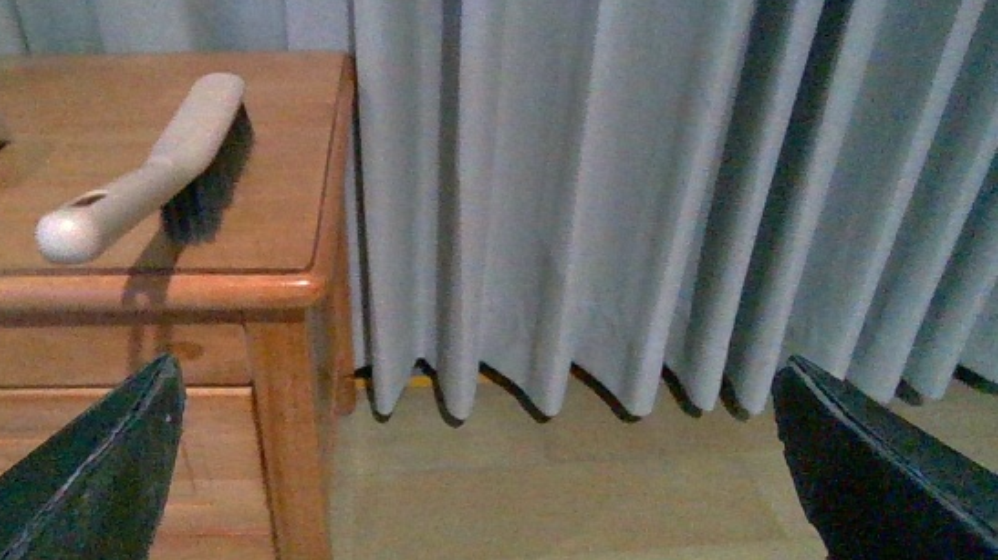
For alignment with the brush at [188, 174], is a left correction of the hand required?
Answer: yep
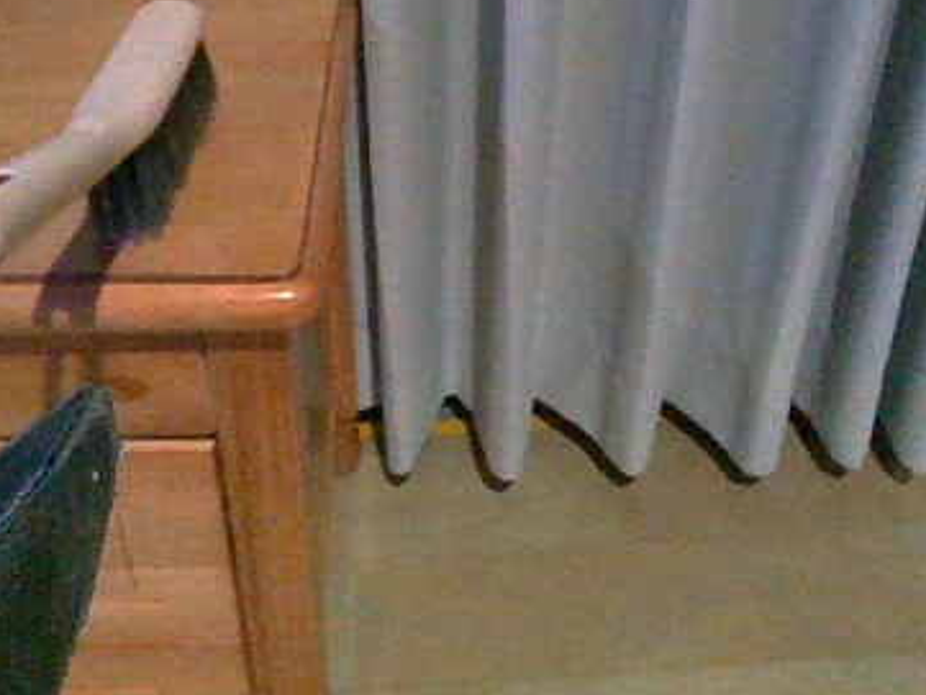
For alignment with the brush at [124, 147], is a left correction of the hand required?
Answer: yep
